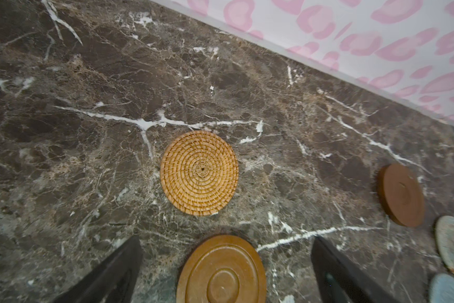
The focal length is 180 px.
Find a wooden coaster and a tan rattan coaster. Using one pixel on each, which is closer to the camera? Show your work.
Wooden coaster: at (223, 276), depth ~ 21.5 cm
Tan rattan coaster: at (199, 167), depth ~ 23.8 cm
Comparison: 21.5 < 23.8
Closer: wooden coaster
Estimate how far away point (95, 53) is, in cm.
24.0
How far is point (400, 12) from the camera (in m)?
0.290
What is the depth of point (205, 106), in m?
0.269
